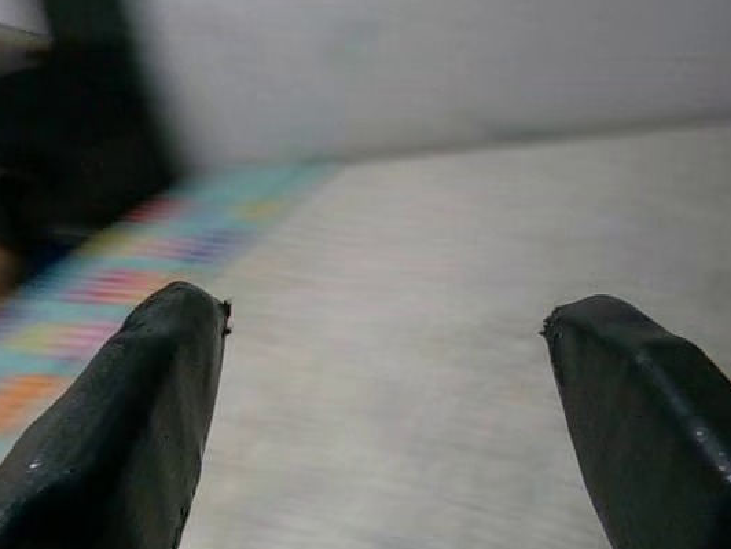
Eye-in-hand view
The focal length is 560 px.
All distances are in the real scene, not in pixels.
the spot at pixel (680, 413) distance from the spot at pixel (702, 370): 0.8 cm.
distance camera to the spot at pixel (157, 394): 6.6 cm.
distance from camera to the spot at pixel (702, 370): 7.2 cm.
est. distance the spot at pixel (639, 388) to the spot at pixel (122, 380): 6.5 cm.
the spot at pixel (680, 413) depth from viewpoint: 6.7 cm.
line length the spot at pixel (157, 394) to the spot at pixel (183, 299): 2.6 cm.
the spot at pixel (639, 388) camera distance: 7.3 cm.
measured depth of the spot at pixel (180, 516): 7.9 cm.
